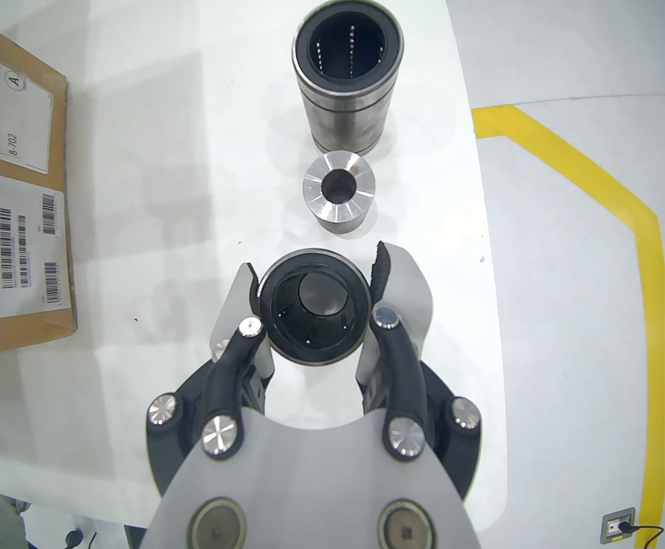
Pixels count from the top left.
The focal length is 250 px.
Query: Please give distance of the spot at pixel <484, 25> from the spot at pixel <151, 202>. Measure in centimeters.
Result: 111.5 cm
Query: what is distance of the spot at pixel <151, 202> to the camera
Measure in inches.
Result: 7.7 in
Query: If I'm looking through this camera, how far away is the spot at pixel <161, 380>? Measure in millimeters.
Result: 193 mm
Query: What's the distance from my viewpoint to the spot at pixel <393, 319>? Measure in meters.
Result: 0.085 m
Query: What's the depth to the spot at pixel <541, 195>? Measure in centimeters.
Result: 68.9 cm
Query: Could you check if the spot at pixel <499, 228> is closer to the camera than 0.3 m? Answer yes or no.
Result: no
